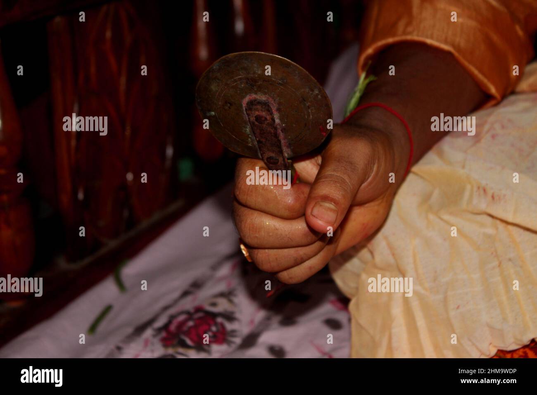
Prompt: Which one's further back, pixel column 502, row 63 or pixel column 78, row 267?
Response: pixel column 78, row 267

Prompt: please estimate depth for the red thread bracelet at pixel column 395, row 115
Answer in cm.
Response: 64.0 cm

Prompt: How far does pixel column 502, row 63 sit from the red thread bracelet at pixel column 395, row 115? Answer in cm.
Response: 13.3 cm

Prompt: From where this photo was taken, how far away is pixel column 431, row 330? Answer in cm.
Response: 62.6 cm

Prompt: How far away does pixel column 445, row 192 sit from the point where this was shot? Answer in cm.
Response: 64.9 cm

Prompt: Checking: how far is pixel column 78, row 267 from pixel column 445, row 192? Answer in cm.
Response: 40.6 cm

